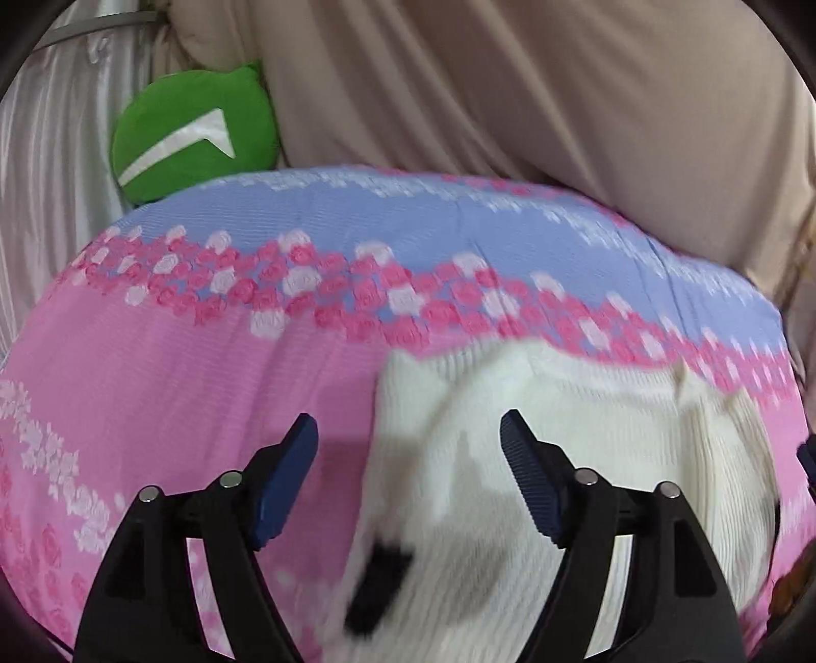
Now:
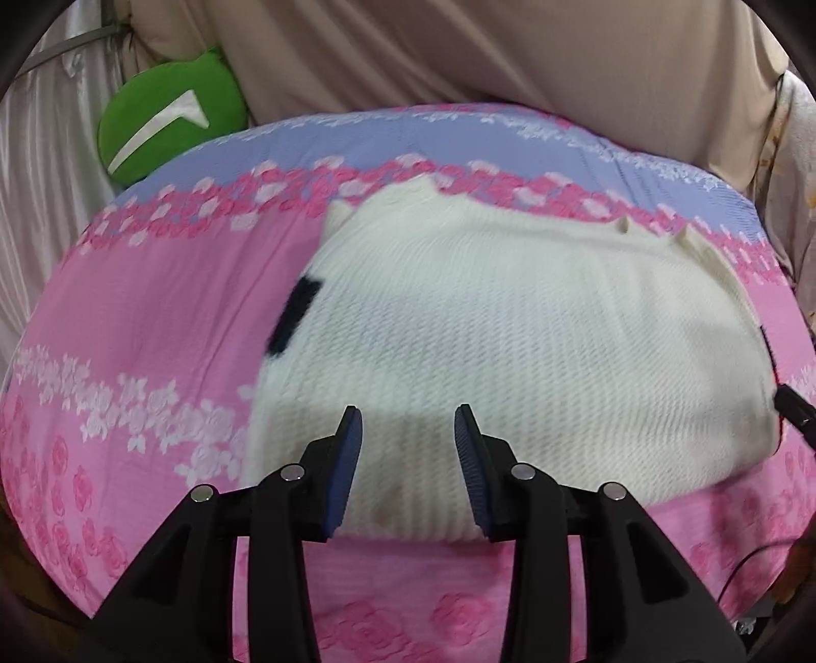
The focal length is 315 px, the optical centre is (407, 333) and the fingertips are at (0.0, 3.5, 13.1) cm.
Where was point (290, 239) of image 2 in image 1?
[329, 375]
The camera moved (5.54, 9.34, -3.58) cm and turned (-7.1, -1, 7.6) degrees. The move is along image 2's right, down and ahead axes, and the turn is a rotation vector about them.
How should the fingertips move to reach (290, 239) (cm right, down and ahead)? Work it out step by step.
Match in image 1: (329, 375)
Lens distortion: too large to triangulate
Depth by eye ≈ 25.8 cm
Right of the camera ≈ -10.4 cm
Down from the camera ≈ -8.4 cm
Offset = (right, down, depth) − fingertips = (-10.4, -8.4, 25.8) − (0.0, 3.5, 13.1) = (-10.4, -11.9, 12.7) cm
Would closing now pinch that exact spot? no
